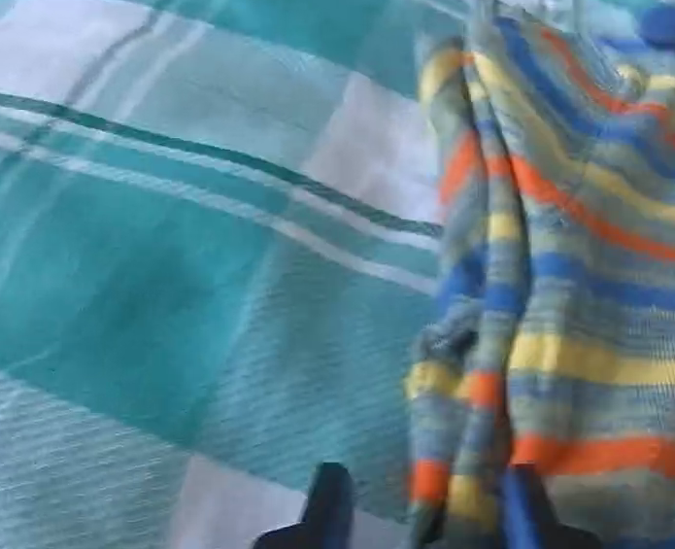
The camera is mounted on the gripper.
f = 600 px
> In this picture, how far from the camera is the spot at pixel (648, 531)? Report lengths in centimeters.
12.9 centimeters
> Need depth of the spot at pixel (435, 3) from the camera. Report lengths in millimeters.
300 millimeters
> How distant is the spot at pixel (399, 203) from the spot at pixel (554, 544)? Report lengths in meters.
0.140 meters
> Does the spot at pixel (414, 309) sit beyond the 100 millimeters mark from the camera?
yep
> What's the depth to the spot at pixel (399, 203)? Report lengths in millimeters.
207 millimeters
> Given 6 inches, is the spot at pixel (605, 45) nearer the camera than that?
nope
